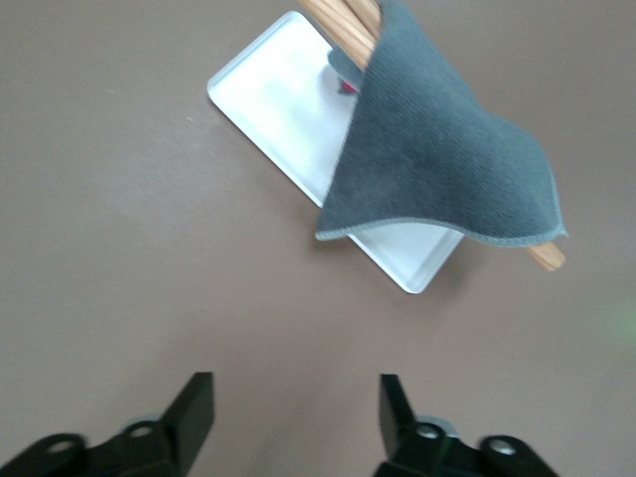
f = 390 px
How far forward, along the gripper's axis, is the towel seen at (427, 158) from the tips of the jaws?
A: 33 millimeters
B: 49 millimeters
Answer:
B: 49 millimeters
What side-to-side motion aligns the claw with the towel?
A: left by 67 millimeters
B: right by 67 millimeters
Answer:
B: right by 67 millimeters
In this wrist-cam shot, should you move up or down to point straight at the towel?
A: down
B: up
Answer:
B: up
